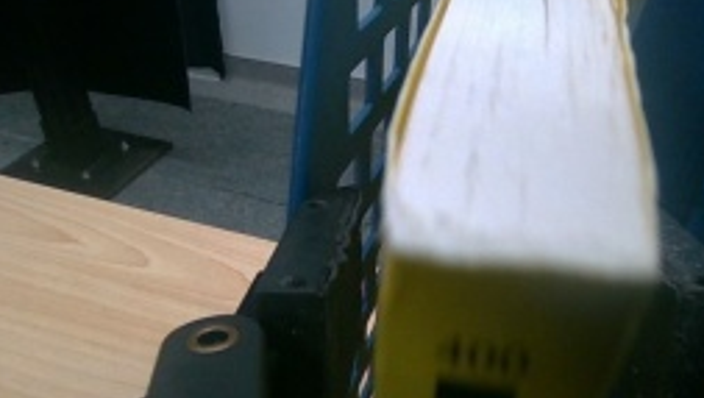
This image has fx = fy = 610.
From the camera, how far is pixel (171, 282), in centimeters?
Roughly 34.8 centimeters.
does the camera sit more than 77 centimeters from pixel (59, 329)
No
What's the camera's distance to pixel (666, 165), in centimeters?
Roughly 17.9 centimeters.
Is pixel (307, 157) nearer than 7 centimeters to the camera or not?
No
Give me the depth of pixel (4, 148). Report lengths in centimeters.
Somewhere near 168.1 centimeters.
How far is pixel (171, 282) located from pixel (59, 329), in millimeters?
It's about 57 millimeters.
